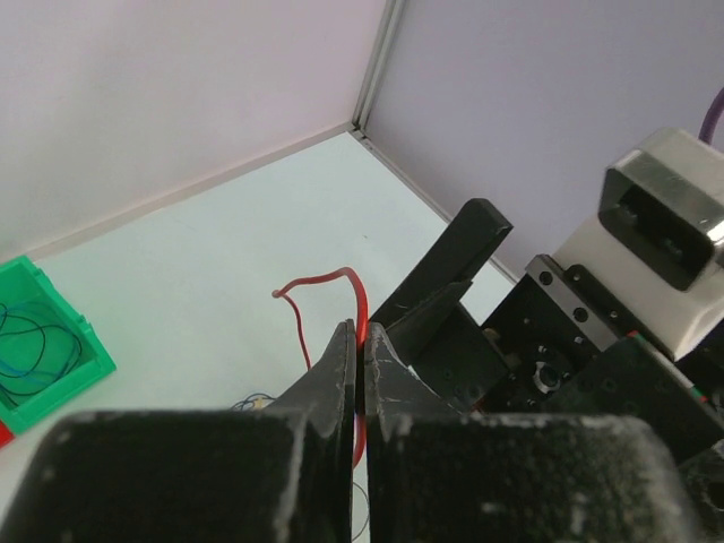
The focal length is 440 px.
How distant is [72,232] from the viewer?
673 mm

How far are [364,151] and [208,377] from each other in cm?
57.7

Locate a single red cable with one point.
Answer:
(360,296)

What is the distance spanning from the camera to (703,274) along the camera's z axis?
0.456 feet

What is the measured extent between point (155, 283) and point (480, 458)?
0.712 meters

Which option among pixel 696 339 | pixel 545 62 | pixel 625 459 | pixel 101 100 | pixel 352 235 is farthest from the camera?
pixel 352 235

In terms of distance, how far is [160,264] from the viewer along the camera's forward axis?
685 millimetres

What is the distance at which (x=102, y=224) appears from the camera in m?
0.695

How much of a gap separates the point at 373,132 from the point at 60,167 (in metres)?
0.636

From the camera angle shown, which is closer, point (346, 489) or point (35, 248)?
point (346, 489)

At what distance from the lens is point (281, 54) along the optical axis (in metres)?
0.715

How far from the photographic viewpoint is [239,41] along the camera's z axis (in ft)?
2.099

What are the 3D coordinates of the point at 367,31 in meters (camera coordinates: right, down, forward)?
(0.002, -0.457, 0.822)

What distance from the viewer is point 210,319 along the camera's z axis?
0.658 meters

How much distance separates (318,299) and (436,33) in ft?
1.718

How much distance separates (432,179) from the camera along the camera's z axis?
0.966m

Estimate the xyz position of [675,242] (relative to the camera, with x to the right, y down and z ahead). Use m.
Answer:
(0.099, -0.010, 0.139)

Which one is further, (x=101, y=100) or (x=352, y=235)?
(x=352, y=235)
